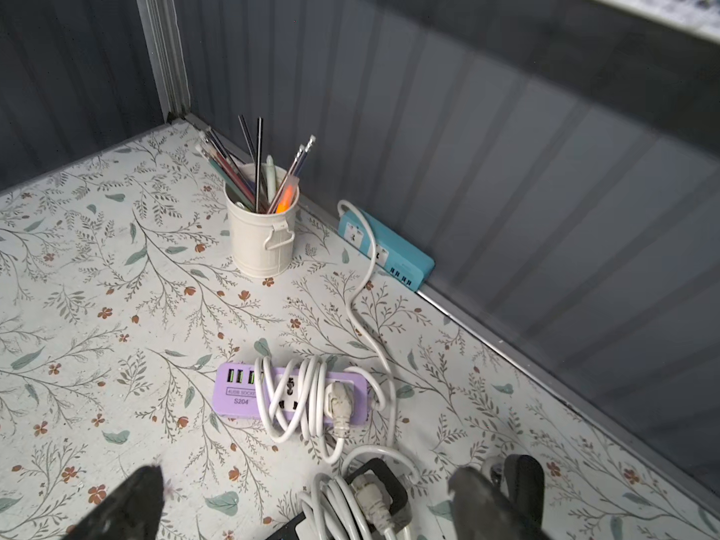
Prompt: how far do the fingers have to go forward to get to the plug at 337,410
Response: 6.7 in

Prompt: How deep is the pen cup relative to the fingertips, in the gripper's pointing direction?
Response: 13.2 in

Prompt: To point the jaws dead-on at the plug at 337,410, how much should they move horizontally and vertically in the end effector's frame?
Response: 0.9 in to the right, then 5.6 in down

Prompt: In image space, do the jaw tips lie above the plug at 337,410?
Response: no

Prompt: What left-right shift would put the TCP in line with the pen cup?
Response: 2.5 in to the left

